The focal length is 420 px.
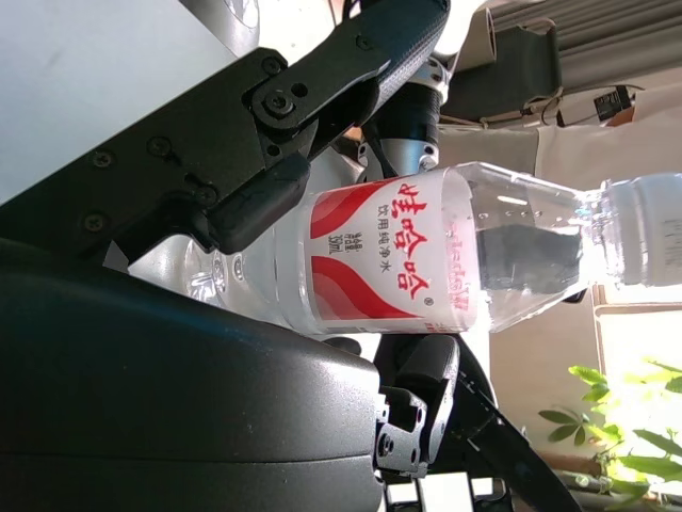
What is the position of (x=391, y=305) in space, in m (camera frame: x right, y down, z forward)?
(0.013, 0.015, 0.126)

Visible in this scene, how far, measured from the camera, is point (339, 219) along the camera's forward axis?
0.135 meters

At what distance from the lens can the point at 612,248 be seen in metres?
0.114

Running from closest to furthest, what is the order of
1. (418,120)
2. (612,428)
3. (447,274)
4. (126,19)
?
(447,274) → (126,19) → (418,120) → (612,428)

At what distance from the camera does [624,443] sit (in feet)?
5.787

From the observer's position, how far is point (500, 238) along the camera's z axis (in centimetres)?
11.8

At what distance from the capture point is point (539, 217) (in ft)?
0.390

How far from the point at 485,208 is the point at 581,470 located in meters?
2.218

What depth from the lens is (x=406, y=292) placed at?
0.403 ft

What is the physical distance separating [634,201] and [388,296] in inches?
2.82

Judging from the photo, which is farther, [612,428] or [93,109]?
[612,428]

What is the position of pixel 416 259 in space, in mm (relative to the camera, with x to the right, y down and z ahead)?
(19, 1, 121)

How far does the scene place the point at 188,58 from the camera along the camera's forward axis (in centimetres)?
19.1

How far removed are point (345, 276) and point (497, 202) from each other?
5.0 centimetres

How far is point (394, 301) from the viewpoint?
0.411ft

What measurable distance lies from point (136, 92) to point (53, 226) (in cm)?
12.4

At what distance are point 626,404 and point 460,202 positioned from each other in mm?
2150

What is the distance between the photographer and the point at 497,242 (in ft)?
0.386

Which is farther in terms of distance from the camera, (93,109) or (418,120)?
(418,120)

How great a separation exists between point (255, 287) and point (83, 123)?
8.3cm

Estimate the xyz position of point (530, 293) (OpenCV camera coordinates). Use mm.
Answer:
(53, 11, 122)

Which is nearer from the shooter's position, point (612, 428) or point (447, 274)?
point (447, 274)

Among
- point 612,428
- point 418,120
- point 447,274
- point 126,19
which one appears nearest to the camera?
point 447,274
